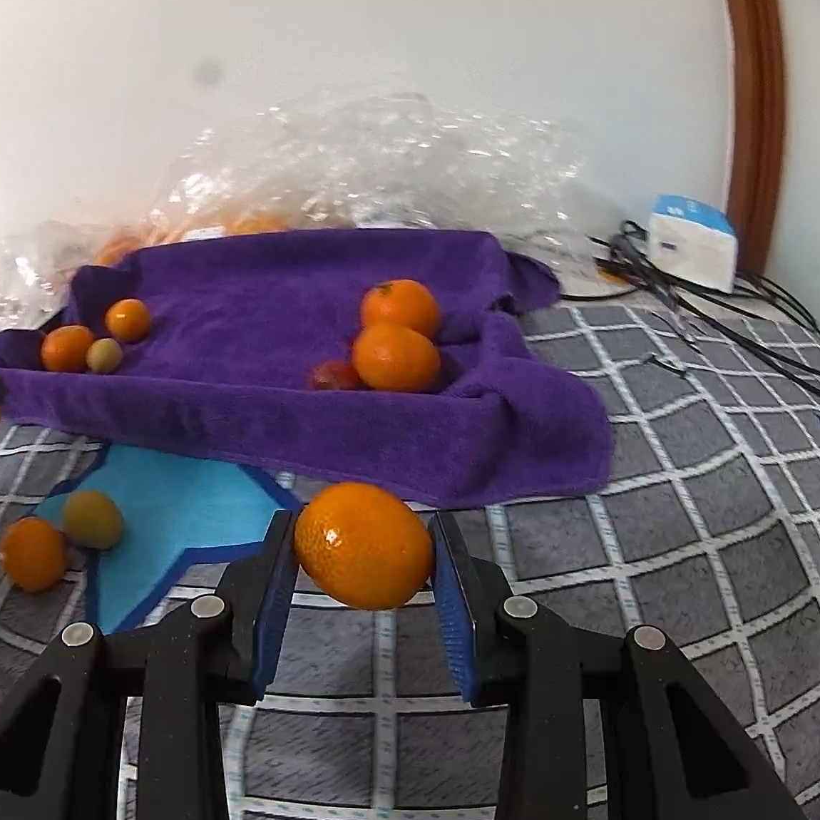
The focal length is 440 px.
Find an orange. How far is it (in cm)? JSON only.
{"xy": [364, 549], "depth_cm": 9.9}
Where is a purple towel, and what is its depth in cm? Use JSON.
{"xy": [246, 311], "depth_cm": 30.1}
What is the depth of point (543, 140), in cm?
32.3
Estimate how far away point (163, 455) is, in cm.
20.1
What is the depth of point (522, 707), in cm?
5.3
